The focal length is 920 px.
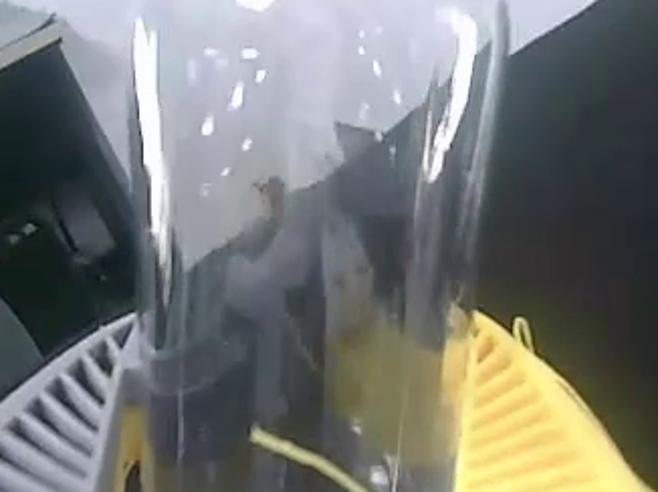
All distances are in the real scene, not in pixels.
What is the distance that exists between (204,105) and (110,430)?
38 mm

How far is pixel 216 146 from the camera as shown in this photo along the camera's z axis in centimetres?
9.9

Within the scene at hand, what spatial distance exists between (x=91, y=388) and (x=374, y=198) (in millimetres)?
41

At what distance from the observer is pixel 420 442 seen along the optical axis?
0.356ft

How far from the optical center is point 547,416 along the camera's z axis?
0.10m

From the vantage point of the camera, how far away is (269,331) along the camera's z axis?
0.338 feet

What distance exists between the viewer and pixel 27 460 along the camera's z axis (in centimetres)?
9.6

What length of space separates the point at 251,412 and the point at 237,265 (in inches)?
0.68

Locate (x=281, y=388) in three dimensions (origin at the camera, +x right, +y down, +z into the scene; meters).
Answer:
(-0.005, 0.016, 0.104)

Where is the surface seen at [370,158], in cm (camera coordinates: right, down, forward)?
(0.4, -1.0, 10.0)

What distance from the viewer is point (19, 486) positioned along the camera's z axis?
93 millimetres

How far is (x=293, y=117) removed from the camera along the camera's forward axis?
9.7 cm

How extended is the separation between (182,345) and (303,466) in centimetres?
2.0

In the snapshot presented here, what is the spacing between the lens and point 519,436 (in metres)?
0.10

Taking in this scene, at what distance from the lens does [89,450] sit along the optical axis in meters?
0.10

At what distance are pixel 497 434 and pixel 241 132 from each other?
0.04 metres

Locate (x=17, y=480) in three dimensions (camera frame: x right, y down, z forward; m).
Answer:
(-0.032, 0.024, 0.093)

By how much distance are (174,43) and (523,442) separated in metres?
0.06
